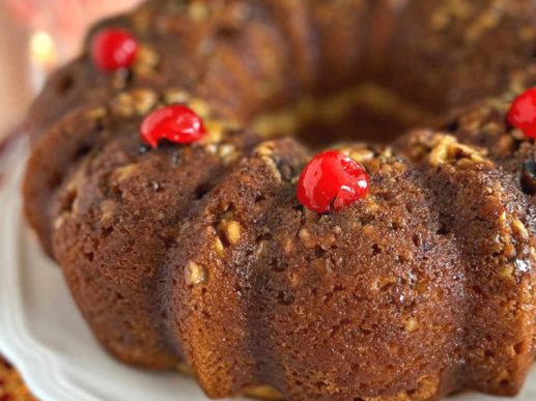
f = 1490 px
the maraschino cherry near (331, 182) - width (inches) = 0.8
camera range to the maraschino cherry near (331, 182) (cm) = 50.5
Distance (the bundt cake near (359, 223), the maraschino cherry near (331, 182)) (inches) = 0.7
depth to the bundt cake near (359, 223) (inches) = 19.9
